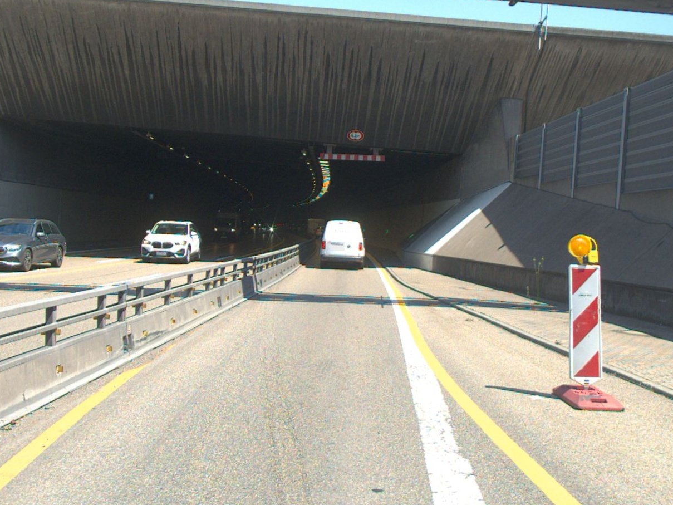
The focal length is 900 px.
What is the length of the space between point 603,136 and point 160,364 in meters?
19.0

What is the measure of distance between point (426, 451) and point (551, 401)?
2.83 m

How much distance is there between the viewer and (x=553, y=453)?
22.0 ft

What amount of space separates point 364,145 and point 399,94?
3594 millimetres

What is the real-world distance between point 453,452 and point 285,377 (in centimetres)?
333

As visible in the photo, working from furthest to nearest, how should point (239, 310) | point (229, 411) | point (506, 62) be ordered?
point (506, 62)
point (239, 310)
point (229, 411)

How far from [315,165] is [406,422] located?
137 feet

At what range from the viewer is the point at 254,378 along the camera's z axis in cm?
954

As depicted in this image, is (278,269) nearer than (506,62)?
Yes

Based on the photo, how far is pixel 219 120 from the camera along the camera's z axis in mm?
39537

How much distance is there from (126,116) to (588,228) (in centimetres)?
2260

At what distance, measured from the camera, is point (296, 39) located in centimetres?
3541

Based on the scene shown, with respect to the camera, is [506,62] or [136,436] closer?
[136,436]

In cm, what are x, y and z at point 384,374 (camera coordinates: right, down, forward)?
(54, 130, 1013)

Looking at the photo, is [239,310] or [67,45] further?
[67,45]

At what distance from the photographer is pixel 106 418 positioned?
23.7 feet

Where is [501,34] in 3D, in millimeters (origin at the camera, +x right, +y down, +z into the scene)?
(6377, -8056, 34869)

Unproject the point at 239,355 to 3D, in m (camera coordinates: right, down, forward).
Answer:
(-1.22, 1.23, 11.29)

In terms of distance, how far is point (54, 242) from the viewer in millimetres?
28608

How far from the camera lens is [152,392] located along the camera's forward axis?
850 centimetres

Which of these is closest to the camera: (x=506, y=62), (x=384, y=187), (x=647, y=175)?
(x=647, y=175)

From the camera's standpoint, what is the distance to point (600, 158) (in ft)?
85.0

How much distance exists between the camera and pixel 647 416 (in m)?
8.40
